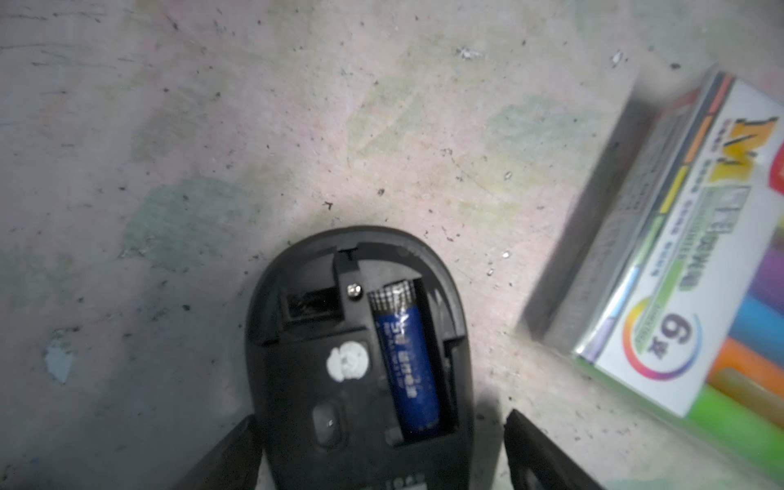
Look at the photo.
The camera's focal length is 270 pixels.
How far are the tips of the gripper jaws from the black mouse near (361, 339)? Approximately 36 mm
